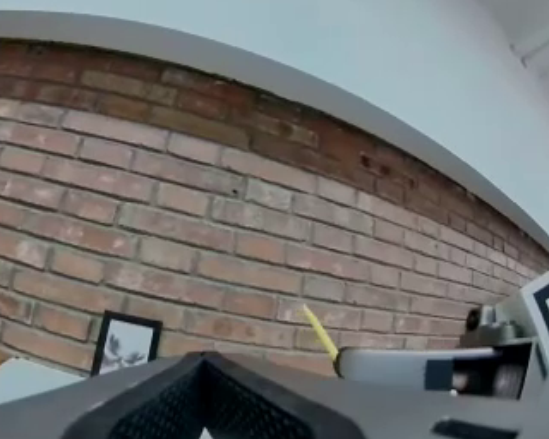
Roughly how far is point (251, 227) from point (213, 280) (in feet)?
0.45

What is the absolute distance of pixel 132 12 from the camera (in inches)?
14.35

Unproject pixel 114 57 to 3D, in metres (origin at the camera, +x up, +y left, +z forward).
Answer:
(0.395, 0.354, 0.469)

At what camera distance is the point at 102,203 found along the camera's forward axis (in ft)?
1.40

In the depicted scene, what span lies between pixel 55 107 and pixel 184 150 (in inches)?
12.32

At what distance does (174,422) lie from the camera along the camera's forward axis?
0.07 m

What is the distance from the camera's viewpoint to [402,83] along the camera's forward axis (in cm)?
62.9

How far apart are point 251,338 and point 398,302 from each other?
430 millimetres

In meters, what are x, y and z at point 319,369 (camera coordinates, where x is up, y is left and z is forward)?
(-0.345, -0.120, 0.573)

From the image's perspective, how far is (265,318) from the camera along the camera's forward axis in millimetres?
534

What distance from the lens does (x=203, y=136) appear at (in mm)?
534

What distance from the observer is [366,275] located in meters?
0.66

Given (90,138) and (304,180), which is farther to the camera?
(304,180)

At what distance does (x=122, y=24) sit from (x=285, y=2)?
37.6 cm

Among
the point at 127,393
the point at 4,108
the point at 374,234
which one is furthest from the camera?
the point at 374,234

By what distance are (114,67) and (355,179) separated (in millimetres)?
661

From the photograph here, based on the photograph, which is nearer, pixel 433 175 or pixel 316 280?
pixel 316 280

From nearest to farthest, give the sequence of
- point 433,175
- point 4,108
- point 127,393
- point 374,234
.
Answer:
point 127,393 → point 4,108 → point 374,234 → point 433,175

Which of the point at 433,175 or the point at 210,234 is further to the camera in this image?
the point at 433,175

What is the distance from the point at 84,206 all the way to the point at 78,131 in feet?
0.56

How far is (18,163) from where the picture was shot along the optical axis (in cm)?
35.3

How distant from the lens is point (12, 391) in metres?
0.22

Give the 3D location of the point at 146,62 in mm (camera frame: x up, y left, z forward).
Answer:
(379, 280, 501)
